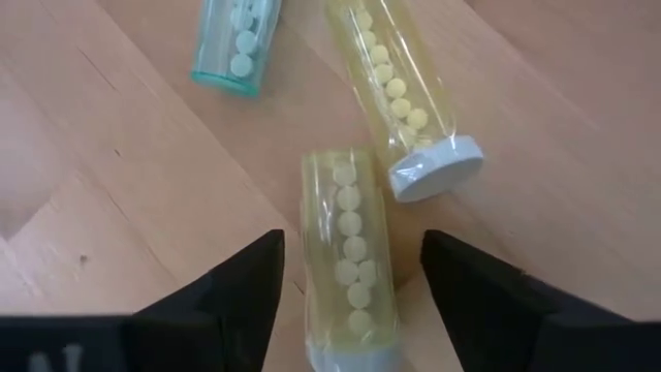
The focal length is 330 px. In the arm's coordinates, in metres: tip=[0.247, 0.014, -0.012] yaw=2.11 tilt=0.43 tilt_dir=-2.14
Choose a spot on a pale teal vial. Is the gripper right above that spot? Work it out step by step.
Pale teal vial: pixel (240, 41)
Where the gripper would land: (363, 241)
Gap right in the picture ≈ -0.037 m
Gap up in the picture ≈ 0.063 m
Picture right, in the arm's axes = (cos(yaw), sin(yaw)) = (cos(2.11), sin(2.11)) = (-0.513, 0.858)
Picture up, in the arm's axes = (-sin(yaw), cos(yaw)) = (-0.858, -0.513)
Move = gap right · picture right + gap up · picture up = -0.037 · (-0.513, 0.858) + 0.063 · (-0.858, -0.513) = (-0.035, -0.064) m
New position = tip + move = (0.247, 0.014) + (-0.035, -0.064) = (0.212, -0.050) m
Distance to move = √((-0.035)² + (-0.064)²) = 0.073 m
Lined up (within 0.02 m)? 0.073 ≥ 0.02, so no
